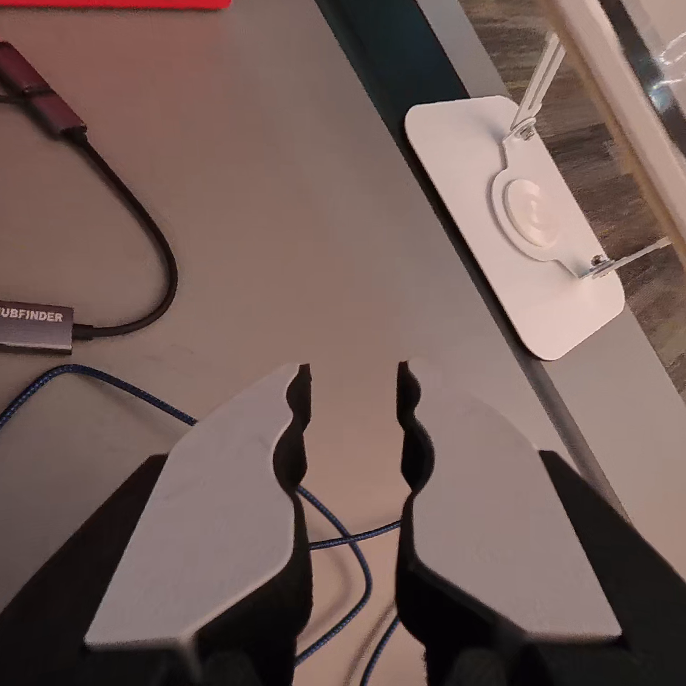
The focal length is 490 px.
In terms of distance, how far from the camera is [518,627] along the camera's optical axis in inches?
2.33

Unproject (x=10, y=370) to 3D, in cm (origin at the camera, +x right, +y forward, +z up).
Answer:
(-13.9, 21.1, -1.4)

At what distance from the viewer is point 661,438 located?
408mm

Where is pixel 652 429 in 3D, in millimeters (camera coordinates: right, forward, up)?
(270, 407, -79)

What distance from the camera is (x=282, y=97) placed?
13.57 inches

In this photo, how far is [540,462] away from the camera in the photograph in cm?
8.8

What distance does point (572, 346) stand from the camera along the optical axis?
391 millimetres

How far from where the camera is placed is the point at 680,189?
0.816 ft

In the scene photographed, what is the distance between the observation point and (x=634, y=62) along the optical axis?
26.4cm

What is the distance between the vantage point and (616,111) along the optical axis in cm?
26.5

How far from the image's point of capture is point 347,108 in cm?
37.2
